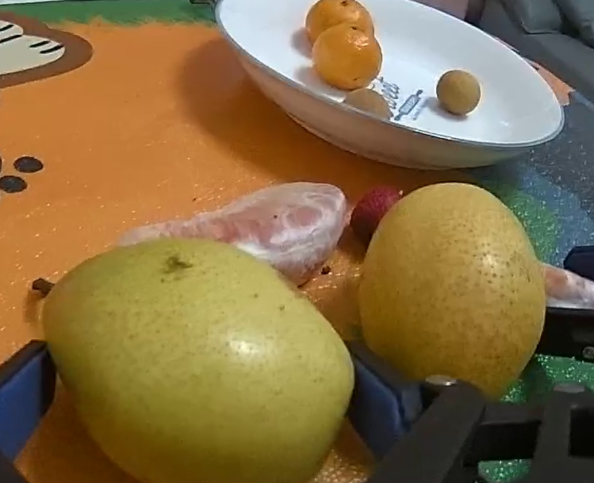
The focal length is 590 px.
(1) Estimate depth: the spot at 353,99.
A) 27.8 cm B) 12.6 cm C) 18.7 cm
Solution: A
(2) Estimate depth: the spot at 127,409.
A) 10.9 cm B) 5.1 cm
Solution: A
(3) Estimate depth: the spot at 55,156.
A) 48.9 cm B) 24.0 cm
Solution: B
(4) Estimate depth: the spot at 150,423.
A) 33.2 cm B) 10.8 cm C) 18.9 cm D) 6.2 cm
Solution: B
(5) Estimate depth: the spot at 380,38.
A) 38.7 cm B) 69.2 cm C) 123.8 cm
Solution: A
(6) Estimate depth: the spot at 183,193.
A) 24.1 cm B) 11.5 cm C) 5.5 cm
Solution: A
